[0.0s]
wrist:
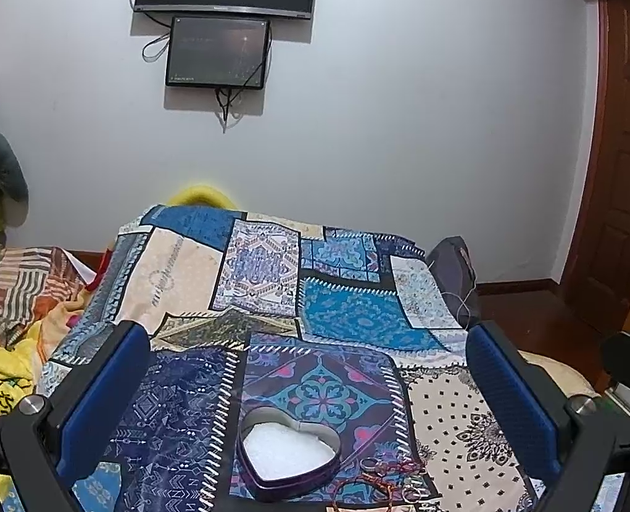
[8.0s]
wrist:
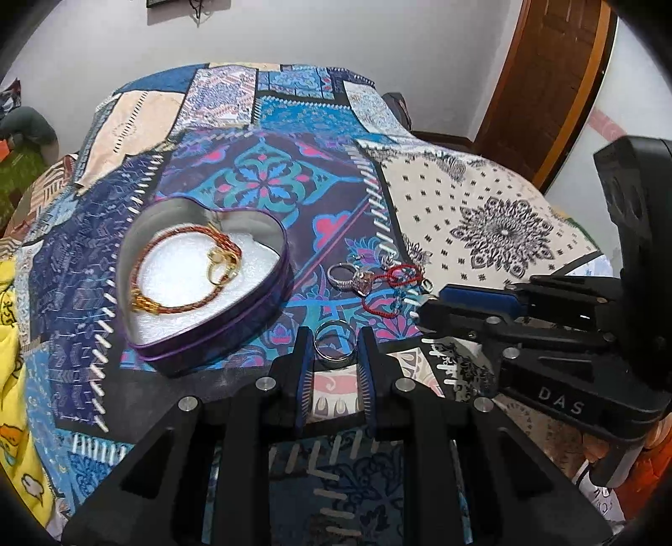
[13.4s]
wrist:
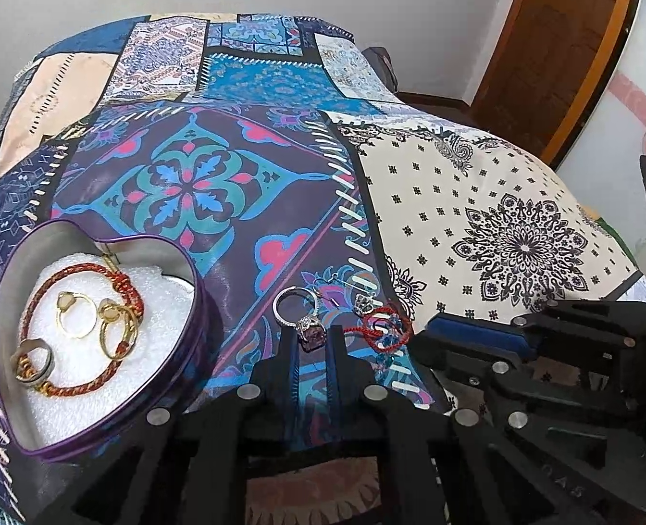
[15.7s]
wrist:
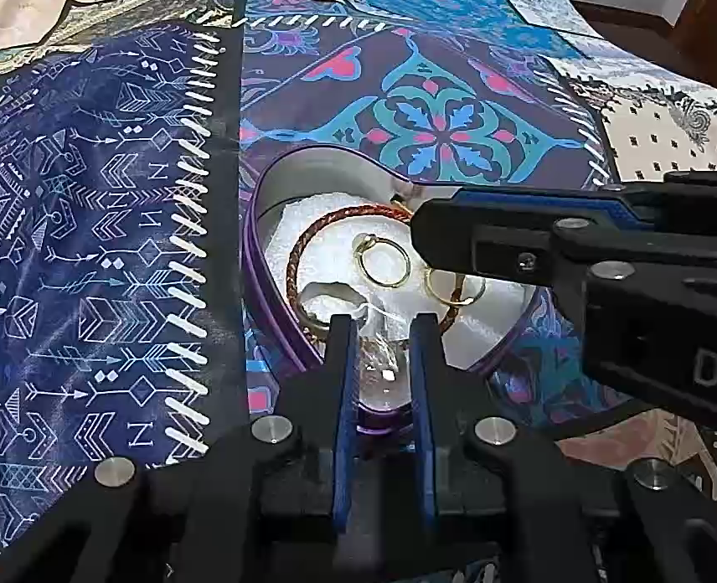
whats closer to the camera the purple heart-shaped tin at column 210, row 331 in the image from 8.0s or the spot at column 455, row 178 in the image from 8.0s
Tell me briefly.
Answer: Looks like the purple heart-shaped tin at column 210, row 331 in the image from 8.0s.
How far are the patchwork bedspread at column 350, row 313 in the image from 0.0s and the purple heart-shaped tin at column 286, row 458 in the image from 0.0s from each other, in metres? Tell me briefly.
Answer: That's roughly 0.47 metres.
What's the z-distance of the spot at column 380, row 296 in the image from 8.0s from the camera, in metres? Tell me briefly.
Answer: The spot at column 380, row 296 in the image from 8.0s sits about 0.16 metres away.
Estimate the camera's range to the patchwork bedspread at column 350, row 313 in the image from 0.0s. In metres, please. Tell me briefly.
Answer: 0.78 metres from the camera.
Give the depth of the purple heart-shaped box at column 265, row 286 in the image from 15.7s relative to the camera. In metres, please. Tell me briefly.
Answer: Somewhere near 0.15 metres.
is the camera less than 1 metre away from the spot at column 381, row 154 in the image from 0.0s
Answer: No
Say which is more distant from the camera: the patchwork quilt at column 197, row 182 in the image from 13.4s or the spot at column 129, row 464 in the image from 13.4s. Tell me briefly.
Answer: Probably the patchwork quilt at column 197, row 182 in the image from 13.4s.
